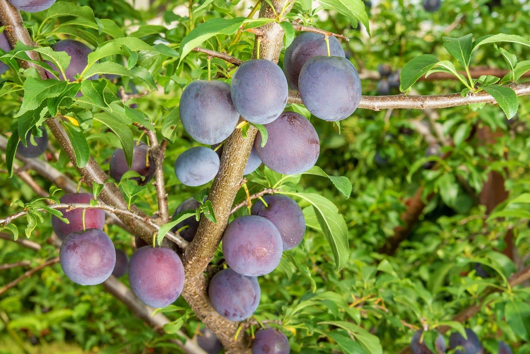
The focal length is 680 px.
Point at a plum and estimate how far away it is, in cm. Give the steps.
Location: (329, 87)
Edge pixels: (312, 57), (347, 117)
Span in pixels = sqrt((347 - 312)^2 + (117 - 57)^2) = 69 px
Real span ≈ 4.2 cm
Distance from the camera = focal length * real span / span in pixels = 680 * 4.2 / 69 = 41.4 cm
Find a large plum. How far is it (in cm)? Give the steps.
Location: (259, 90)
Edge pixels: (256, 59), (262, 123)
Span in pixels = sqrt((262 - 256)^2 + (123 - 59)^2) = 64 px
Real span ≈ 3.8 cm
Distance from the camera = focal length * real span / span in pixels = 680 * 3.8 / 64 = 40.4 cm
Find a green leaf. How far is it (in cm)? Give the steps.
Location: (329, 225)
Edge pixels: (310, 193), (347, 261)
Span in pixels = sqrt((347 - 310)^2 + (261 - 193)^2) = 77 px
Real span ≈ 5.7 cm
Distance from the camera = focal length * real span / span in pixels = 680 * 5.7 / 77 = 50.3 cm
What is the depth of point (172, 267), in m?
0.480
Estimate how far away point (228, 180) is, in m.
0.453
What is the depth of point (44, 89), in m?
0.418
